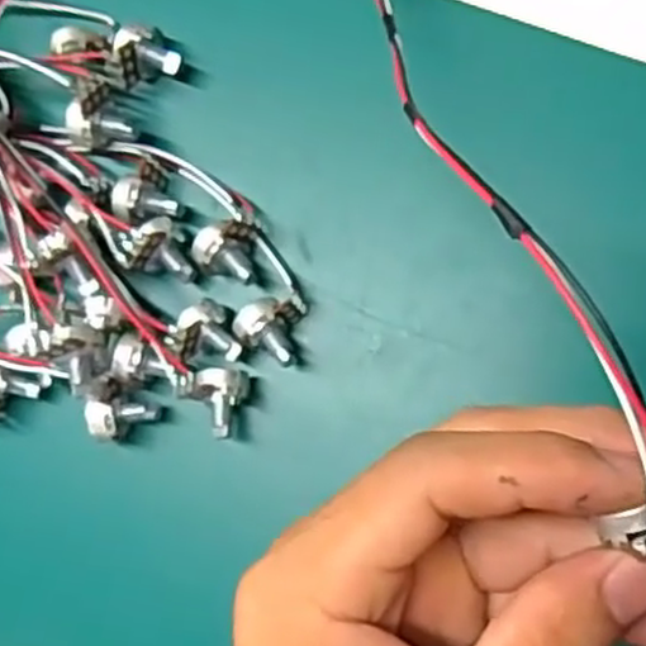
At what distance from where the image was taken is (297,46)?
0.308 metres

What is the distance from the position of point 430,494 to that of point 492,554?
0.034 m

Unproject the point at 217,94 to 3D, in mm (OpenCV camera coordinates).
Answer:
(-34, -75, 315)

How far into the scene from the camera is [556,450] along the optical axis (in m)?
0.168

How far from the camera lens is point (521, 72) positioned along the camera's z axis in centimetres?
29.5

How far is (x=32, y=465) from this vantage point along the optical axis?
0.316 metres

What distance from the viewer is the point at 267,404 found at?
0.989 feet

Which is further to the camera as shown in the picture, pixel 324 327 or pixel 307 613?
pixel 324 327

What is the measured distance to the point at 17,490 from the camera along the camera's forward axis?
1.041 ft

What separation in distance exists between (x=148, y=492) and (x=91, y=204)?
0.092 metres

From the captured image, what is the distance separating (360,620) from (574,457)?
0.164 feet

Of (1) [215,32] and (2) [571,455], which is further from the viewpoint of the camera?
(1) [215,32]

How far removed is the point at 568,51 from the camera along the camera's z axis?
0.290m

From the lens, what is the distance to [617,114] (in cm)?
28.6

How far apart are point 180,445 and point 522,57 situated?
163mm

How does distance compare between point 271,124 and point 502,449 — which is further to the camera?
point 271,124

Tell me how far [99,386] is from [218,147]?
8.6 centimetres

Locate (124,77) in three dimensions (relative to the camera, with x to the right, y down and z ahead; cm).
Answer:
(-6.3, -7.8, 30.8)

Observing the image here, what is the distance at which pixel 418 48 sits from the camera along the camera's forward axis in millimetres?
300

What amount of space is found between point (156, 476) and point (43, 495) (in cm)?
4.0

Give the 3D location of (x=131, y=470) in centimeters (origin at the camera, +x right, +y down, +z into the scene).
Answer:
(-6.1, 4.7, 30.8)
